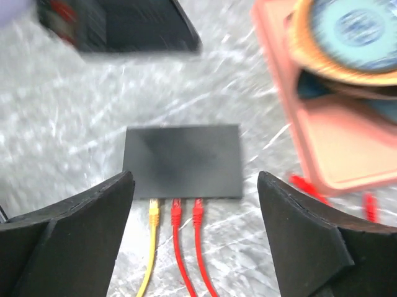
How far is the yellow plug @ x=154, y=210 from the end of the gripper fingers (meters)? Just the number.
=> 0.186
